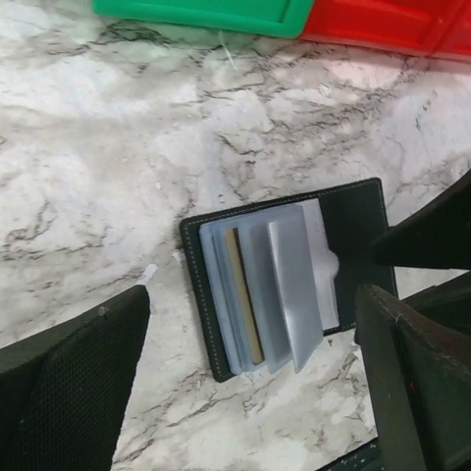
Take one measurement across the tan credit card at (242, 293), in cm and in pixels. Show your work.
Real span ≈ 8.5 cm
Opposite edges: (228, 230), (258, 362)
Apparent span = sqrt((258 - 228)^2 + (362 - 230)^2) = 135 px
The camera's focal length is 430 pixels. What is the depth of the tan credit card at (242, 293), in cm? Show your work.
Depth = focal length * real span / apparent span = 430 * 8.5 / 135 = 27.1 cm
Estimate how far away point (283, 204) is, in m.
0.288
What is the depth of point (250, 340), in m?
0.265
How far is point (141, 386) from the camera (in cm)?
24.7
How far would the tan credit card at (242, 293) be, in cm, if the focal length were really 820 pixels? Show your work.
Depth = focal length * real span / apparent span = 820 * 8.5 / 135 = 51.6 cm
